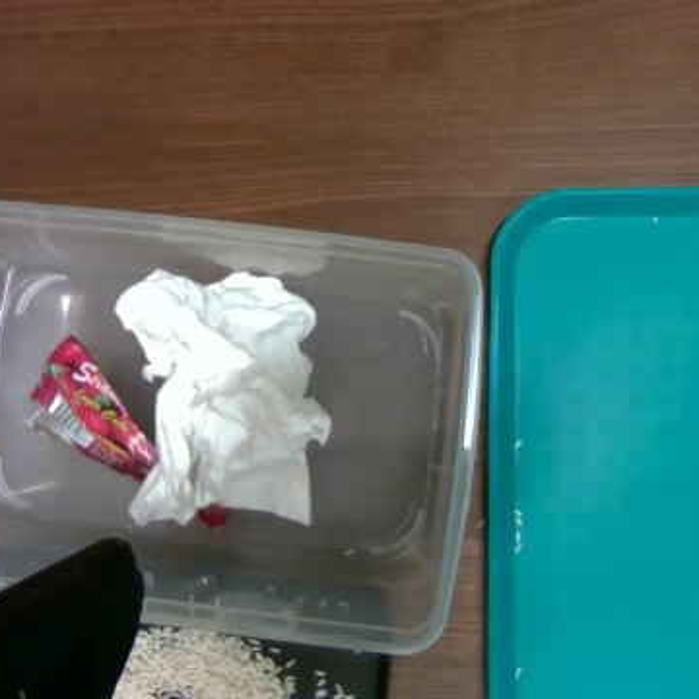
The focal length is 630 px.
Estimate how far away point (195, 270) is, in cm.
37.2
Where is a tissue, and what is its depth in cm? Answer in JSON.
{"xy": [220, 331], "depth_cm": 35.0}
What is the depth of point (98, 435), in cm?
35.1
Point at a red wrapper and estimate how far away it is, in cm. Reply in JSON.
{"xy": [82, 418], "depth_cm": 35.3}
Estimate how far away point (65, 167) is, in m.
0.416
